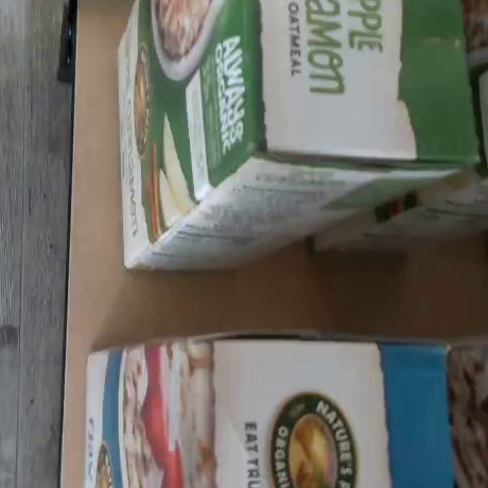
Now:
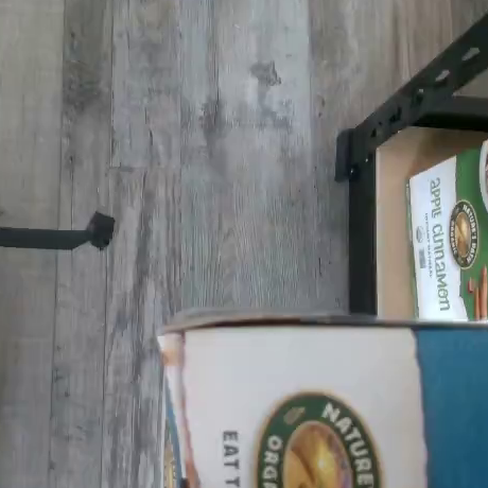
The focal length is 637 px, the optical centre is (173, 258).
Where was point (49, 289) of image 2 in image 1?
out of view
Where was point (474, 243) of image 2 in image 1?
[147, 108]
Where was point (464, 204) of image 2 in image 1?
[141, 50]
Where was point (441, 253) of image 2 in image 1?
[131, 144]
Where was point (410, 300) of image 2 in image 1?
[117, 233]
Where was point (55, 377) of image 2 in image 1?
out of view
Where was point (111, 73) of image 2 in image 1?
out of view
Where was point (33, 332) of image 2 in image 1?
out of view
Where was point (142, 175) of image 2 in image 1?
out of view
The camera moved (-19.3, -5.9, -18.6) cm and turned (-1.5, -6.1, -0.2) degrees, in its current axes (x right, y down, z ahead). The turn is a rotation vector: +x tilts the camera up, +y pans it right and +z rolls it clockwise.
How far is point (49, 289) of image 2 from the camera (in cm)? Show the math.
Same point in image 1: out of view, so can't triangulate
Estimated depth ≈ 59.8 cm
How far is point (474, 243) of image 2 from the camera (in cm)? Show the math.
Same point in image 1: (147, 108)
Lens distortion: small
Without the rotation = (147, 108) rotated by (1.5, 6.1, 0.2) degrees = (216, 90)
Parallax in x = 216 − 474 = -258 px
Pixels from centre = 216 − 173 = 43 px
Depth = (focal length × move right − pixels from centre × move ahead) / parallax = (637 × (-19.3) − 43 × (-18.6)) / (-258) = (-12294.1 − (-799.8)) / (-258) = -11494.3 / (-258) = 44.6 cm
